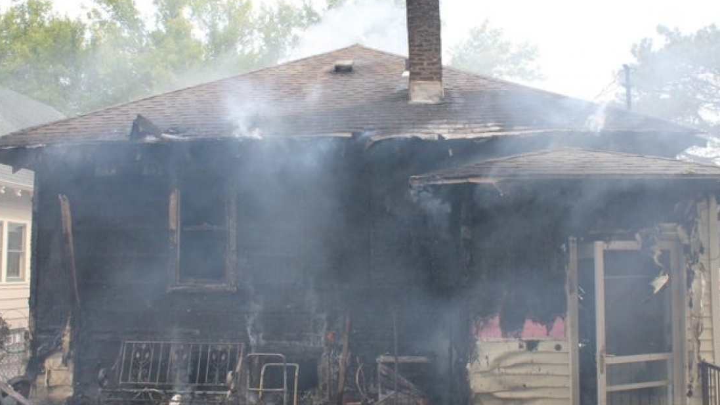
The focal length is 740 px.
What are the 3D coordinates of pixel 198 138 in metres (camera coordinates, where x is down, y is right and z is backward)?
(-0.84, -2.12, -9.69)

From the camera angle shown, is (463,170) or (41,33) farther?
(41,33)

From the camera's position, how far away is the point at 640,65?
98.7 feet

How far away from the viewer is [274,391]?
9.51 m

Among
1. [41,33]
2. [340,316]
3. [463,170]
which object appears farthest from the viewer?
[41,33]

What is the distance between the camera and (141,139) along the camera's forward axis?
984 centimetres

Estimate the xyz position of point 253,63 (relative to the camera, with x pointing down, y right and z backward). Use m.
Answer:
(-7.25, -5.53, -38.32)

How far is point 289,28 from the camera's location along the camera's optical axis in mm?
40220

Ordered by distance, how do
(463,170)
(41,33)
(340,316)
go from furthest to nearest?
1. (41,33)
2. (340,316)
3. (463,170)

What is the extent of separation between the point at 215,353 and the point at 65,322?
7.41 feet

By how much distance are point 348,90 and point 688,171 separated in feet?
17.7

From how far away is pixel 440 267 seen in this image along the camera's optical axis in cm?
976

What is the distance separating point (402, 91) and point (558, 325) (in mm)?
4614

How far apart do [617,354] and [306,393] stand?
403 centimetres

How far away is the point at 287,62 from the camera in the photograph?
1384cm

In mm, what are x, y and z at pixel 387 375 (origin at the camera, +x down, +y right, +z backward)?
(2266, 361, -9642)

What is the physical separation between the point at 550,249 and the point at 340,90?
15.2 ft

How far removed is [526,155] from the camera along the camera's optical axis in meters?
8.88

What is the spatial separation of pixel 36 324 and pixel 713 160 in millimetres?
28054

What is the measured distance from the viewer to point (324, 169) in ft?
33.0

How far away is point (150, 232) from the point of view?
10.5 metres

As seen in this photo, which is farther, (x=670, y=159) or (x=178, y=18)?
(x=178, y=18)
